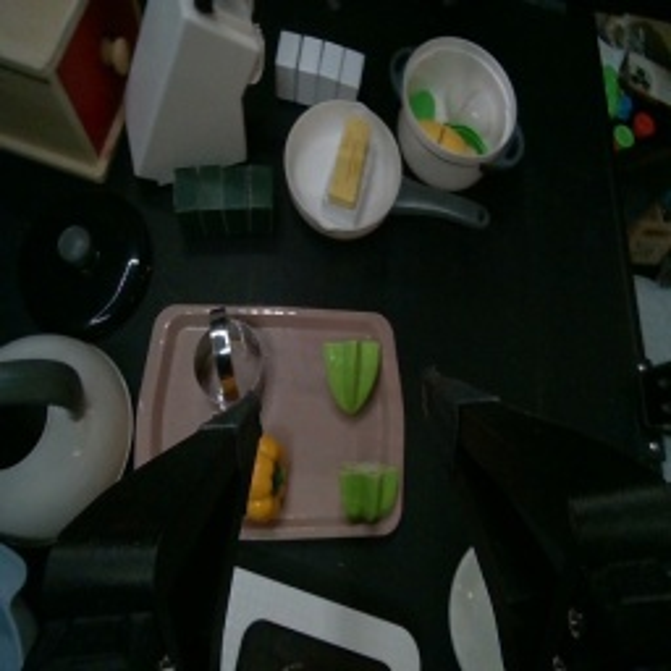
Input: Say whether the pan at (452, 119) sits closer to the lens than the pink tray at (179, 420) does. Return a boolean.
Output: false
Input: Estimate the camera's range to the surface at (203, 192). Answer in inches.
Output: 15.0 inches
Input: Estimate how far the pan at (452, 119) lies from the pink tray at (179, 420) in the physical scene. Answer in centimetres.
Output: 37.9 centimetres
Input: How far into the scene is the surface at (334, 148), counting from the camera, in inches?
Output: 17.0 inches
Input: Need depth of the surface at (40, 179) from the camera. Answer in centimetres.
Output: 40.3 centimetres
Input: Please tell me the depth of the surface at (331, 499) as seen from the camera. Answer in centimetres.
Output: 33.9 centimetres
